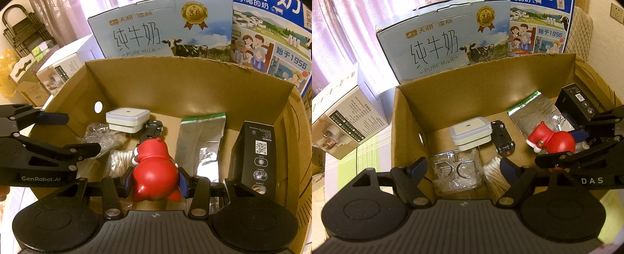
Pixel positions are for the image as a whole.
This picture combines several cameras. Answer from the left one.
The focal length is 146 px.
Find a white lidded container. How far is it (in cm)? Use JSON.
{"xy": [128, 119], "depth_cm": 22.2}
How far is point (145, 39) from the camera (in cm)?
23.7
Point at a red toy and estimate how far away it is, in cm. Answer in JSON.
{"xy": [154, 175], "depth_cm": 11.0}
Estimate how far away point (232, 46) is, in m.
0.260
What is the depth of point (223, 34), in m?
0.203
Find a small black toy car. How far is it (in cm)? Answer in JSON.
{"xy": [153, 129], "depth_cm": 23.9}
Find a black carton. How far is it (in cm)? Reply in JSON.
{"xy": [253, 154], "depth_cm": 12.8}
